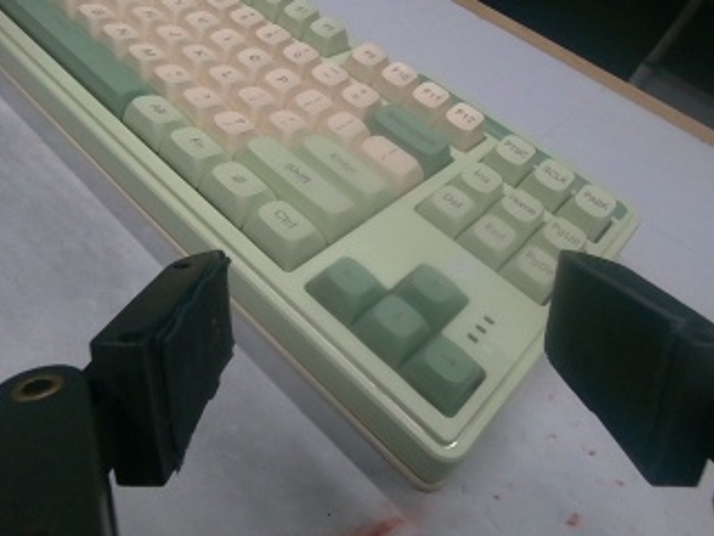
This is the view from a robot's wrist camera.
1. What's the as-the-crow-flies distance from the keyboard at x=326, y=168 to pixel x=18, y=184?
A: 113 mm B: 181 mm
A
2. Estimate depth: pixel x=701, y=398.
A: 69 mm B: 47 mm
A
3. Which object lies further away from the lens, pixel x=697, y=249 or pixel x=99, y=97?
A: pixel x=697, y=249 B: pixel x=99, y=97
A
4. Given 100 mm, is the keyboard at x=326, y=168 nearer the camera than that?
A: Yes B: No
B
5. How far away from the viewer does pixel x=155, y=226 sit?
A: 173 mm B: 282 mm
A
